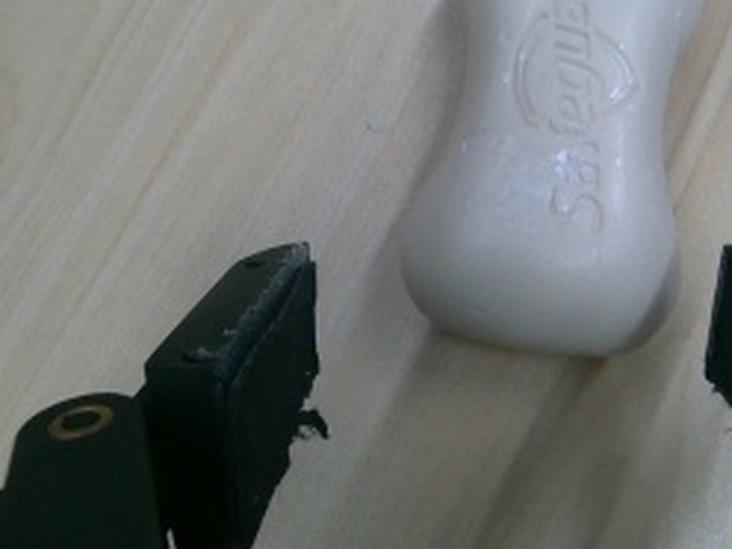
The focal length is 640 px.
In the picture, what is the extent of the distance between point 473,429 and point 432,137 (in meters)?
0.066

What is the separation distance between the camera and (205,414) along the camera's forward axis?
7.1 cm

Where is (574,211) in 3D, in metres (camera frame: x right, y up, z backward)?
(0.035, 0.011, -0.105)

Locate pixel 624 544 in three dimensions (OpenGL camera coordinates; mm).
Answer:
(50, -53, -121)

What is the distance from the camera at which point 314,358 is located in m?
0.103

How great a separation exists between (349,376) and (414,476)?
2.5 centimetres

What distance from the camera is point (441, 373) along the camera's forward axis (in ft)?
0.444

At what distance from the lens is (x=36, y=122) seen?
169 mm

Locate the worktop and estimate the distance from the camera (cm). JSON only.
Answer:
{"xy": [54, 72], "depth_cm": 17.1}

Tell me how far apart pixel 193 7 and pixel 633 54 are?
0.366 ft

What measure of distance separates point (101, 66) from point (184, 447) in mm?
128

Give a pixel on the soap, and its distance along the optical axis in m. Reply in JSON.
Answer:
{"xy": [562, 134], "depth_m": 0.108}

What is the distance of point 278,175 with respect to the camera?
0.500 feet

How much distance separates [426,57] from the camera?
15.1cm

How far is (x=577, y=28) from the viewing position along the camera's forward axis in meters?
0.112

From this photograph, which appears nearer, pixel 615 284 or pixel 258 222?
pixel 615 284

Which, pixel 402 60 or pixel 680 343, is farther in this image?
pixel 402 60

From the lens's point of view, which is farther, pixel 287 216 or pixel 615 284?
pixel 287 216

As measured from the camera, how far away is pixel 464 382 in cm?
13.4
